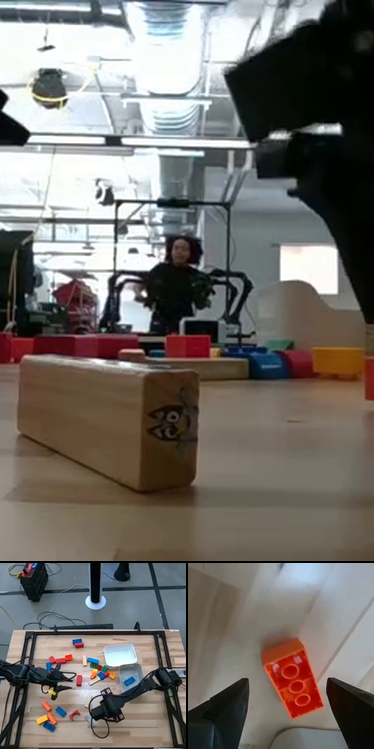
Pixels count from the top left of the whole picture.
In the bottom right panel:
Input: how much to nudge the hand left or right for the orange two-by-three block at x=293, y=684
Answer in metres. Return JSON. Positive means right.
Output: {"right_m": 0.004}
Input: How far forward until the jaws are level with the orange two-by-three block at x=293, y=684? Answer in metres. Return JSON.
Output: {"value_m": 0.013}
